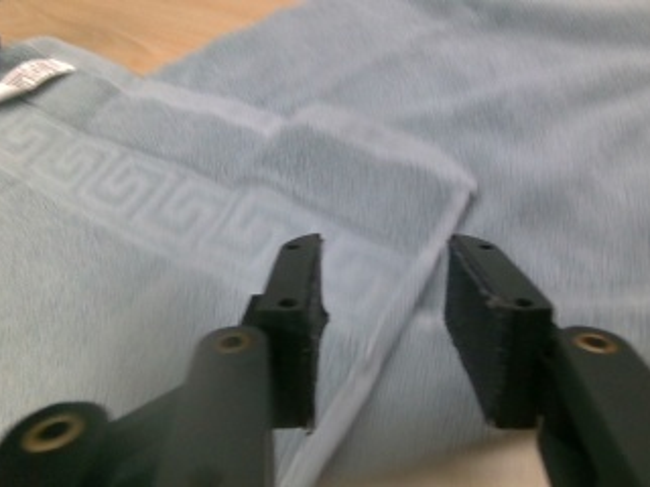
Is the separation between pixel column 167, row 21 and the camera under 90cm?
Yes
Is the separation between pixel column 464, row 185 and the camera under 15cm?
No
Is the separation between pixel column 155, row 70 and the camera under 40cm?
Yes
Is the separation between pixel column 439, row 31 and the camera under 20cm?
No
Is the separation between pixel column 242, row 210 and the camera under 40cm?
Yes
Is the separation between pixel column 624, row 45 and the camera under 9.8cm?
No
